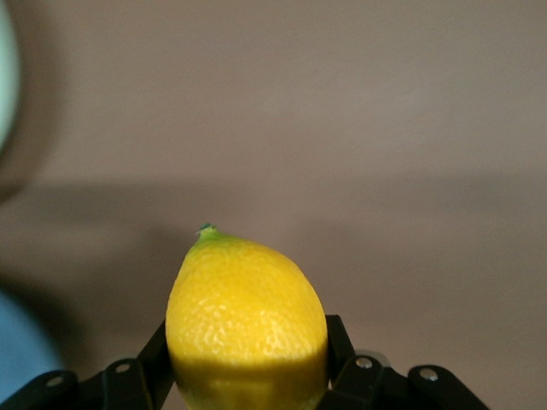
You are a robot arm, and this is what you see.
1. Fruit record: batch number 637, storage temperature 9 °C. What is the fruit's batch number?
637
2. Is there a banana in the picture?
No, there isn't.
3. How much further away from here is point [364, 229] than the yellow lemon at [246, 320]? Measure in m. Number only.
0.14
4. What is the direct line distance between the yellow lemon at [246, 320] and point [408, 218]? Measure in m. Number only.
0.19
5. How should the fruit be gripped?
Gently but firmly around its sides, without squashing it.
6. distance from camera to point [35, 19]? Measure in m. Number only.
0.21
7. Please compare point [42, 380] and point [266, 118] and say which is nearer to the camera.
point [42, 380]
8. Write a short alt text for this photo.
A yellow lemon with a green tip stands between black gripper jaws in front of a plain wall.
